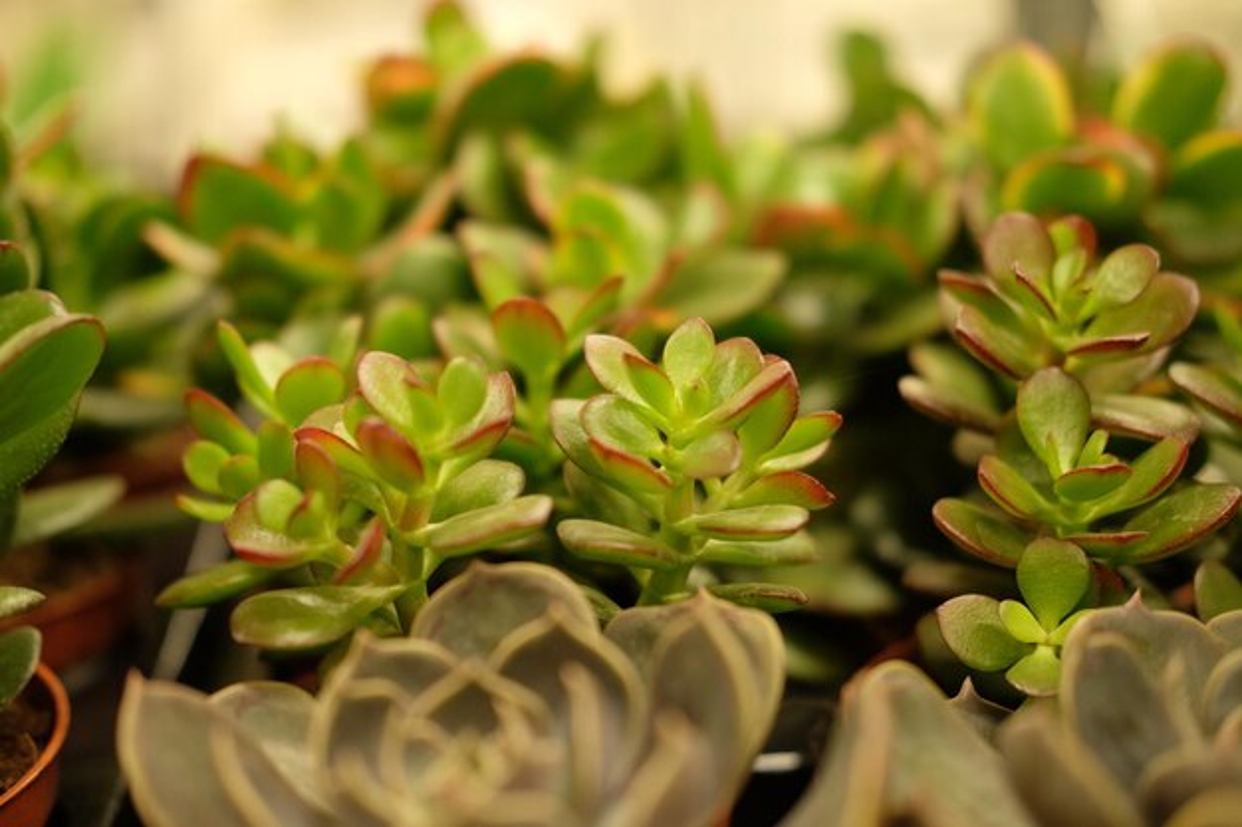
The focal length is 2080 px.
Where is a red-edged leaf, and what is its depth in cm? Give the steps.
Position in the image: (748, 522)
Edges: (677, 526), (808, 518)
Apparent size = sqrt((808 - 677)^2 + (526 - 518)^2) = 131 px
Physical size ≈ 2.2 cm
Distance = focal length * physical size / apparent size = 2080 * 2.2 / 131 = 34.9 cm
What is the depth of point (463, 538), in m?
0.334
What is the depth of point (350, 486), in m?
0.356
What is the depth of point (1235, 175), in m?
0.452
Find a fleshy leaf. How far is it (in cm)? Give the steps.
Position in the image: (308, 615)
Edges: (231, 629), (399, 595)
Apparent size = sqrt((399 - 231)^2 + (629 - 595)^2) = 171 px
Physical size ≈ 2.8 cm
Distance = focal length * physical size / apparent size = 2080 * 2.8 / 171 = 34.1 cm
